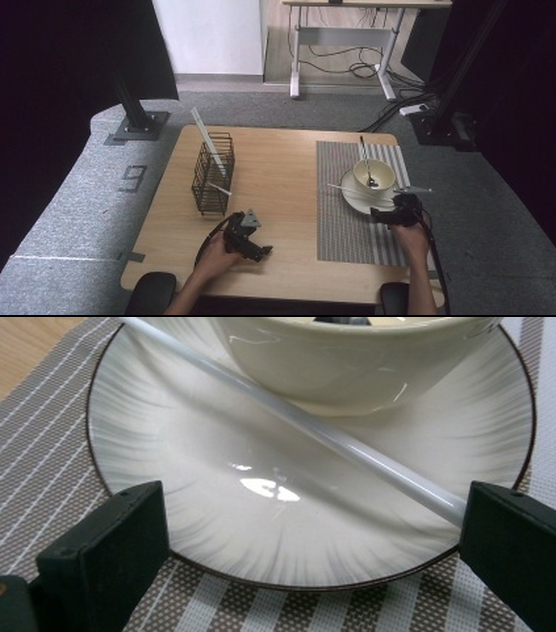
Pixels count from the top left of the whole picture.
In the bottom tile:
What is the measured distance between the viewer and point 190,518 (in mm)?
126

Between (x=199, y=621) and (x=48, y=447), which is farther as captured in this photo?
(x=48, y=447)

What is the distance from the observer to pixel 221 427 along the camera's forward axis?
15.4 cm

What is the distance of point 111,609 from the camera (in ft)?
0.22

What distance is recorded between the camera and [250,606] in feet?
0.40

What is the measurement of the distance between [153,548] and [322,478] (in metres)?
0.08

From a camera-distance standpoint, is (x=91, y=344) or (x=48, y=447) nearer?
(x=48, y=447)

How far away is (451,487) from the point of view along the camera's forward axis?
12.6cm

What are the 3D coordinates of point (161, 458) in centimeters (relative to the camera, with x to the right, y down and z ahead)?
(-5.1, -0.7, 14.2)

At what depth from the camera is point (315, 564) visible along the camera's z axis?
11.1 cm

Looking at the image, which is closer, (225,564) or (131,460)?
(225,564)

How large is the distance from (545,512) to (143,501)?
0.09 metres

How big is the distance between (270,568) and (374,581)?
0.03 meters

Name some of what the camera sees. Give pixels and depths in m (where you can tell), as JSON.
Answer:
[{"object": "white chopstick", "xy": [278, 403]}, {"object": "plate", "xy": [194, 482], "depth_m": 0.138}, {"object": "bowl", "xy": [356, 349], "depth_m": 0.086}]

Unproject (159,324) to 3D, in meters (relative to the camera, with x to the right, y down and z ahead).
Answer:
(-0.060, -0.077, 0.165)

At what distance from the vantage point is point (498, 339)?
138 mm

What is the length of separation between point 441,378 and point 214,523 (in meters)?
0.10

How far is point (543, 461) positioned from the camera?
0.14 metres
